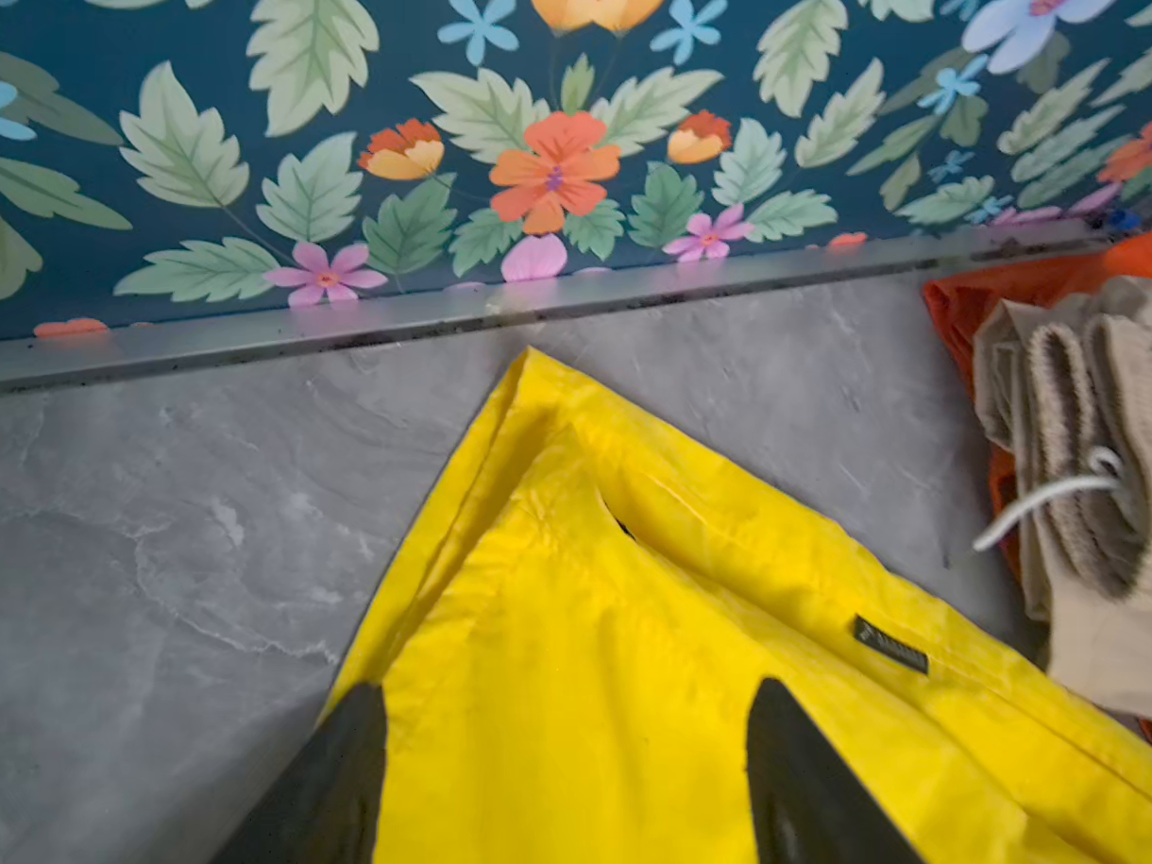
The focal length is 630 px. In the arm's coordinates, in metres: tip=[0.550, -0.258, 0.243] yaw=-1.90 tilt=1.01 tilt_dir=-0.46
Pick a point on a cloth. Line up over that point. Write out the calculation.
Cloth: pixel (654, 708)
Where the gripper would land: (458, 746)
Error right in the picture ≈ 0.088 m
Error up in the picture ≈ 0.013 m
Picture right, in the arm's axes = (cos(yaw), sin(yaw)) = (cos(-1.90), sin(-1.90)) = (-0.323, -0.946)
Picture up, in the arm's axes = (-sin(yaw), cos(yaw)) = (0.946, -0.323)
Move = error right × picture right + error up × picture up = 0.088 × (-0.323, -0.946) + 0.013 × (0.946, -0.323) = (-0.016, -0.087) m
New position = tip + move = (0.550, -0.258) + (-0.016, -0.087) = (0.534, -0.345) m
Length of the move = √((-0.016)² + (-0.087)²) = 0.088 m
Lined up before the move (within 0.02 m)? 0.088 ≥ 0.02, so no
